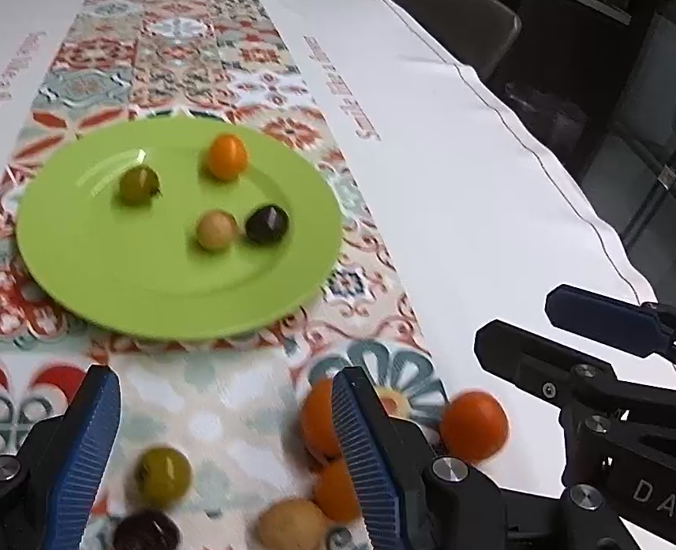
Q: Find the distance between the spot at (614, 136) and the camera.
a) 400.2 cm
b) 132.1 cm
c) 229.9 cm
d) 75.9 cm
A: b)
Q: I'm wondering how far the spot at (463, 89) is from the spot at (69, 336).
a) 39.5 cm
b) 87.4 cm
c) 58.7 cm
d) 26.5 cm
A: c)
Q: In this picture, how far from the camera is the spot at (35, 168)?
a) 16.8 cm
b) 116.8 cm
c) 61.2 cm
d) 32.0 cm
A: d)
